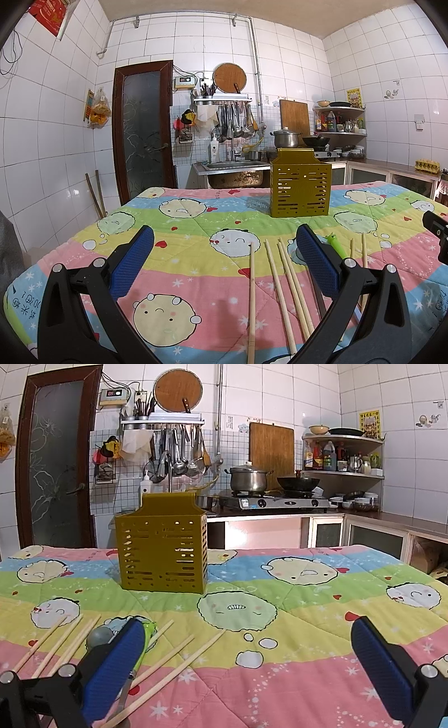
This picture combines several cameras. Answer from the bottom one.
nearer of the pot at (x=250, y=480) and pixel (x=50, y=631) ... pixel (x=50, y=631)
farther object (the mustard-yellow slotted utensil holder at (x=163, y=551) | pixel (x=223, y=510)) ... pixel (x=223, y=510)
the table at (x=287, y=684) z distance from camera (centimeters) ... 20
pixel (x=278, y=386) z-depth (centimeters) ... 184
